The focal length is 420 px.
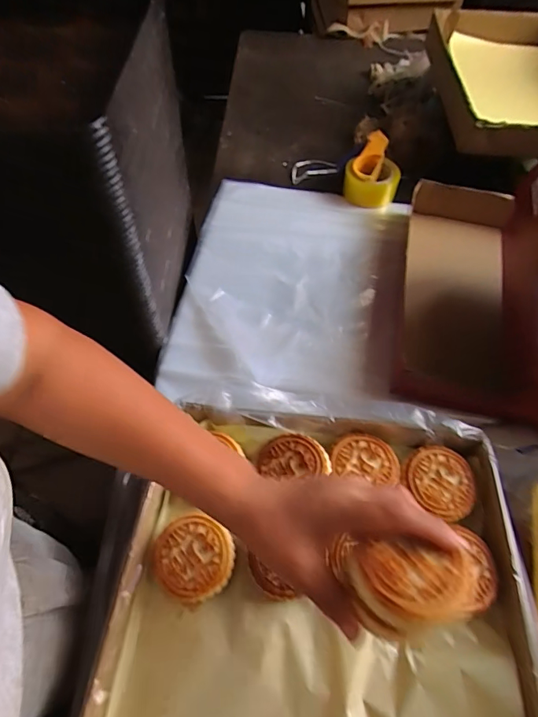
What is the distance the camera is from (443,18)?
100.0 cm

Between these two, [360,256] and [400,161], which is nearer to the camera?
[360,256]

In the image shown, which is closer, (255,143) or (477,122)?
(477,122)

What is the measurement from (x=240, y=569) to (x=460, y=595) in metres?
0.228

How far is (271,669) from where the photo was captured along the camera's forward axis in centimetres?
38.3

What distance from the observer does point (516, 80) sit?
1065mm

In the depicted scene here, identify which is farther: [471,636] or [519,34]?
[519,34]

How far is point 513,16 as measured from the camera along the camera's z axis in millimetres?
998

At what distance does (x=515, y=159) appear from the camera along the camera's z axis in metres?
0.826

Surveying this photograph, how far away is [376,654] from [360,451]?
18.6 cm

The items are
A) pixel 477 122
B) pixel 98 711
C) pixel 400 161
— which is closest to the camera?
pixel 98 711

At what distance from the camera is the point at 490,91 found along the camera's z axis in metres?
1.087

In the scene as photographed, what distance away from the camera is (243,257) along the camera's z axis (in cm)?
80.1

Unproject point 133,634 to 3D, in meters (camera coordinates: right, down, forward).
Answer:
(-0.126, 0.257, 0.394)

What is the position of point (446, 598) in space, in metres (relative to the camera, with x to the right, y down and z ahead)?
(0.110, 0.149, 0.262)

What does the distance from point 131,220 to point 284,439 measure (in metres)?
0.320

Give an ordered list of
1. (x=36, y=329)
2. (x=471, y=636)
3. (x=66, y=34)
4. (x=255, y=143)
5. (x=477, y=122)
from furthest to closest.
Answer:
(x=255, y=143)
(x=477, y=122)
(x=66, y=34)
(x=471, y=636)
(x=36, y=329)

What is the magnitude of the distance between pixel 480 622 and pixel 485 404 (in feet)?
1.011

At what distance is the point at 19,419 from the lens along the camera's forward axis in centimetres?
31.8

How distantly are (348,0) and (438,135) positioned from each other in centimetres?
66.2

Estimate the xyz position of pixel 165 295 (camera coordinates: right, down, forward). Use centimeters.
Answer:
(-17.0, -10.3, 69.7)

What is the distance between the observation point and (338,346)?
2.282 feet

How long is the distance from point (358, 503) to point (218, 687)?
0.231 metres
